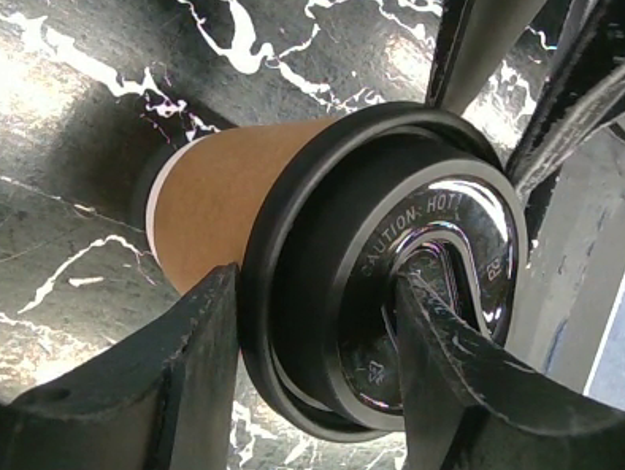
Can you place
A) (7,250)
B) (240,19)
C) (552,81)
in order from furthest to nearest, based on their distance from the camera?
(240,19)
(7,250)
(552,81)

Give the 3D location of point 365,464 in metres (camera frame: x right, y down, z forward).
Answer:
(0.027, 0.115, 0.316)

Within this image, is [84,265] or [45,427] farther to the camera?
[84,265]

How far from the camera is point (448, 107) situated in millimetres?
167

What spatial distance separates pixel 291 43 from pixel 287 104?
2.3 cm

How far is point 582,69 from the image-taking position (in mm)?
127

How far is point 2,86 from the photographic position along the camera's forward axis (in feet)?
0.59

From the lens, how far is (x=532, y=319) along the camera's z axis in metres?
0.38

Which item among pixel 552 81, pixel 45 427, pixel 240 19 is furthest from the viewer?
pixel 240 19

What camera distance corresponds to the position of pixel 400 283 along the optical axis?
0.440ft

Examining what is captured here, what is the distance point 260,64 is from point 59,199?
87 mm

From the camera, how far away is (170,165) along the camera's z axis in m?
0.21

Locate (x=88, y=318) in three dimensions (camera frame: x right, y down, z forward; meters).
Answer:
(-0.076, 0.028, 0.212)

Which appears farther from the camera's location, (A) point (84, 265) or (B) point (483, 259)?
(A) point (84, 265)

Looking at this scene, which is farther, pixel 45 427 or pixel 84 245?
pixel 84 245

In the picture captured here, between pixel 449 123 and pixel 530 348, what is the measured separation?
27.1cm

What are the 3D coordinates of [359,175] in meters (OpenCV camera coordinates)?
(0.010, -0.013, 0.138)

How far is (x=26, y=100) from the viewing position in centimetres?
18.6

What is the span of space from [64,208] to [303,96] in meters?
0.10

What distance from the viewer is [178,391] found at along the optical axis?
77mm

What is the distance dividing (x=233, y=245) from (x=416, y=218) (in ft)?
0.15

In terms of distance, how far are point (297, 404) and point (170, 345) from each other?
60 mm

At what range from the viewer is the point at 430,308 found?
0.12 m
